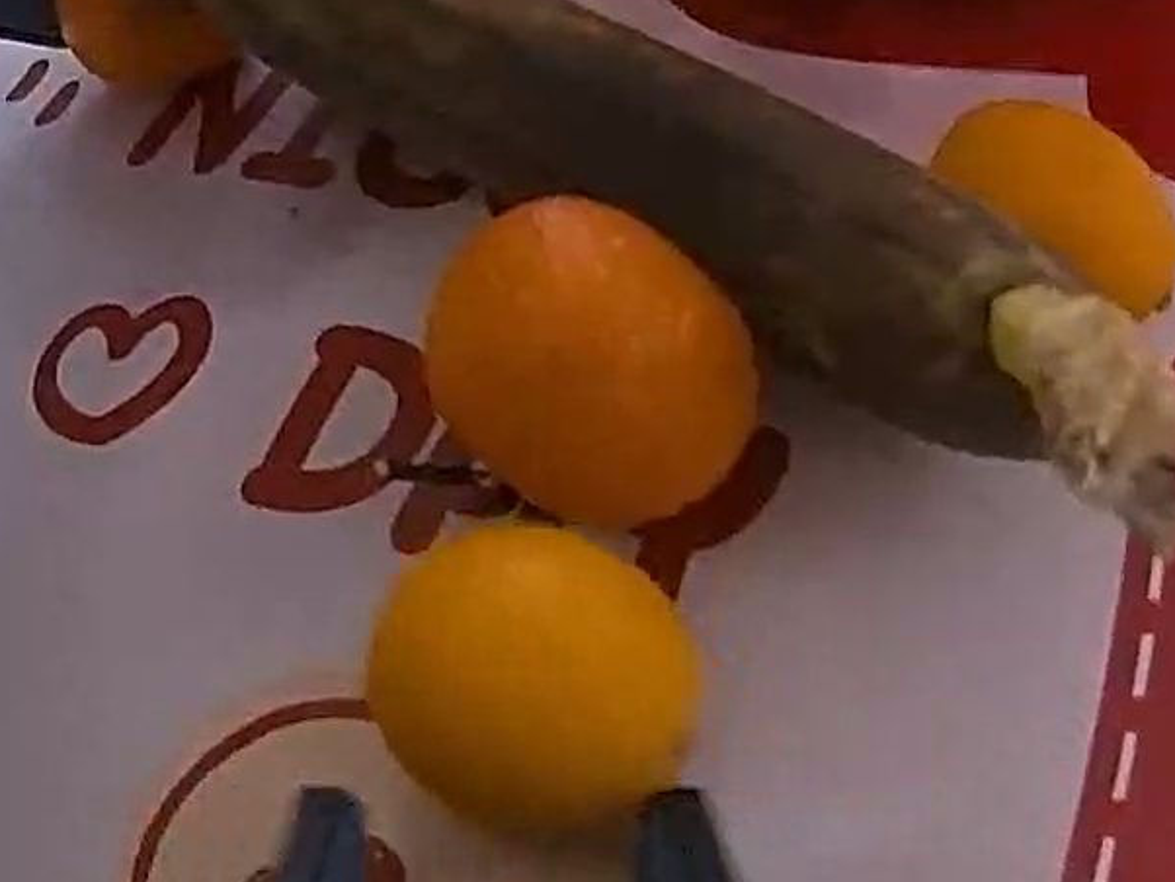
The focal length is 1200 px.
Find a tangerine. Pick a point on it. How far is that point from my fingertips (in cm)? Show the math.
Where the fingertips would meet: at (508, 841), depth ≈ 12.9 cm
Tangerine: at (596, 379), depth ≈ 12.4 cm
Forward = object depth - fingertip depth = 12.4 - 12.9 = -0.5 cm
Right of the fingertips ≈ 0.9 cm
Down from the fingertips ≈ -5.0 cm
Total distance = sqrt(forward^2 + right^2 + down^2) = sqrt((-0.5)^2 + 0.9^2 + (-5.0)^2) = 5.1 cm
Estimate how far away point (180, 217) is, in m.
0.194
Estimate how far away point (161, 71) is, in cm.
20.3
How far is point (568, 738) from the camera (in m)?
0.114
